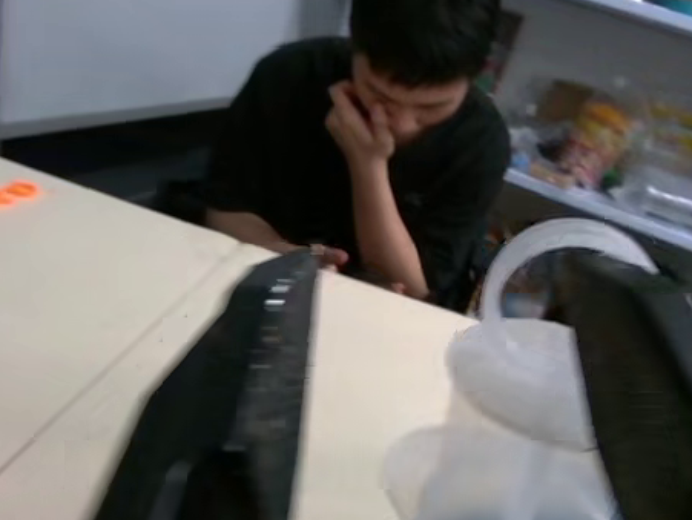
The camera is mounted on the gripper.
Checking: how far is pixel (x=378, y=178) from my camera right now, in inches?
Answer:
33.3 inches.
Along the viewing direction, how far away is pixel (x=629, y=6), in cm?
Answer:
131.9 centimeters.
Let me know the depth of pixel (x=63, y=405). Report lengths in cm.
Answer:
40.7 centimeters.
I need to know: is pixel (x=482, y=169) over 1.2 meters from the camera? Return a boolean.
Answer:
False
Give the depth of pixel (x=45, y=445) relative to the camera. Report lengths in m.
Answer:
0.376 meters.
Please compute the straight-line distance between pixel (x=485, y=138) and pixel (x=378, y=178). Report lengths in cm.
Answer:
17.6 centimeters.
